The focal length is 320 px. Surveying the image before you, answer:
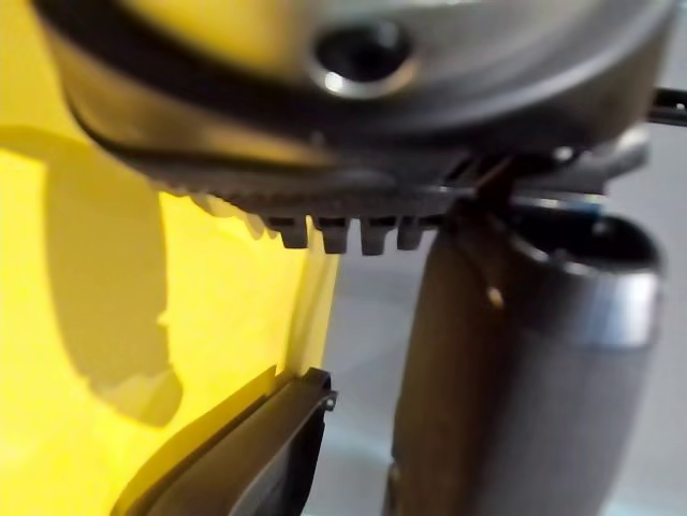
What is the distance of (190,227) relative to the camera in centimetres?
14.0

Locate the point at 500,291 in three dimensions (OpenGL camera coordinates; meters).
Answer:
(0.020, -0.002, -0.045)

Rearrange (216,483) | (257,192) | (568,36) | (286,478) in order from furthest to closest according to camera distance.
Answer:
(286,478)
(216,483)
(257,192)
(568,36)

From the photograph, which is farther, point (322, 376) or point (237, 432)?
point (322, 376)

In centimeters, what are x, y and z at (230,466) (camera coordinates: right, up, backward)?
(-6.1, -9.2, -15.6)

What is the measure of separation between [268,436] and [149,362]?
0.281 feet

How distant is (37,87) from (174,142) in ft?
0.218

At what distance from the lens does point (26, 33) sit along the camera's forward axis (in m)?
0.070

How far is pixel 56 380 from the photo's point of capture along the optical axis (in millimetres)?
96

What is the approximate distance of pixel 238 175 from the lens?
0.051 m

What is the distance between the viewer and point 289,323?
277 millimetres

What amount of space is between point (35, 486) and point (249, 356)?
0.120 metres

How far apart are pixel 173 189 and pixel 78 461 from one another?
10.0 cm

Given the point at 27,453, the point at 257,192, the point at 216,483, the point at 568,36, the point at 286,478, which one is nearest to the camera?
the point at 568,36

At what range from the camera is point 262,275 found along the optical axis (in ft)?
0.716

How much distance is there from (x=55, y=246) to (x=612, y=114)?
131 mm

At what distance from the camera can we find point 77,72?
40 mm

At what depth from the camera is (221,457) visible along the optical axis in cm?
15.9

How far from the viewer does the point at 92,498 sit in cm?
11.0

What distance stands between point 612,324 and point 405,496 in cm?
5.7

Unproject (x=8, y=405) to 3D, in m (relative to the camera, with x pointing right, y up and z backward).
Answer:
(-0.094, -0.035, -0.084)

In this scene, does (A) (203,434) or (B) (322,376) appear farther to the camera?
(B) (322,376)

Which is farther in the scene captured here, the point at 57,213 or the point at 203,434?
the point at 203,434
